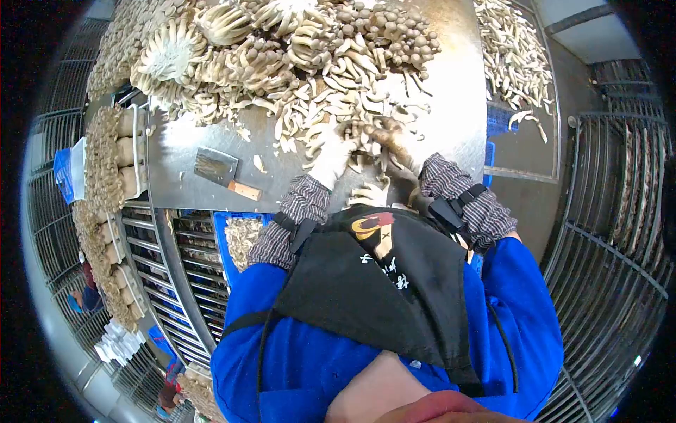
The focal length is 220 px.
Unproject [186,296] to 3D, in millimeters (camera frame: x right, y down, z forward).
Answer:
(-899, 468, 859)

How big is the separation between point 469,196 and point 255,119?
1.942 ft

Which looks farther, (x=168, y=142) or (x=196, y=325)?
(x=196, y=325)

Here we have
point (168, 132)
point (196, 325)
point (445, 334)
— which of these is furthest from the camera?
point (196, 325)

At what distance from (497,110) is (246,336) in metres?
0.988

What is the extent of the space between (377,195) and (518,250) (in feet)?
1.207

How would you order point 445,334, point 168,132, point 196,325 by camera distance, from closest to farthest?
point 445,334
point 168,132
point 196,325

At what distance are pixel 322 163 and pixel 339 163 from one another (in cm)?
3.5

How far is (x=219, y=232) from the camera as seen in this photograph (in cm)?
122.2

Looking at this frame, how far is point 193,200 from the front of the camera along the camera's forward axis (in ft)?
2.109

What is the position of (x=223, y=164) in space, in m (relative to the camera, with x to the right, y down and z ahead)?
(-0.399, -0.147, 0.586)

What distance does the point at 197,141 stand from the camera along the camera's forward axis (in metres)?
0.577

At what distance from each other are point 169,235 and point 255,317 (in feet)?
3.169

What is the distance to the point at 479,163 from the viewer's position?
1.844 ft

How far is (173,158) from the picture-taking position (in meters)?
0.595

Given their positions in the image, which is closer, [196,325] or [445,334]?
[445,334]

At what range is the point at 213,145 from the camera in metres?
0.580

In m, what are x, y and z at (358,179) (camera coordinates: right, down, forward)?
(0.024, -0.088, 0.597)

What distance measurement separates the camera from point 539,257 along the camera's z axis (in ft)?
4.856

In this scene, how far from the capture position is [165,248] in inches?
30.91

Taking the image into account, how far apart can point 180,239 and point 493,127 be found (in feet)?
6.847

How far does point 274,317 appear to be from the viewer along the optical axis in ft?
0.773

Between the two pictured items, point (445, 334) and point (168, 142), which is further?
point (168, 142)
